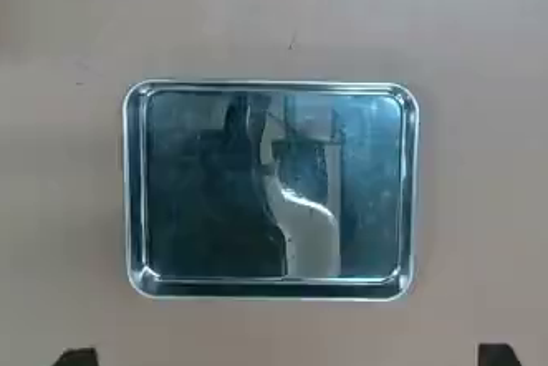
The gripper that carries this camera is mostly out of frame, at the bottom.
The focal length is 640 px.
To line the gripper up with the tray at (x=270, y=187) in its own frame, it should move 4.8 cm left and 5.4 cm down.
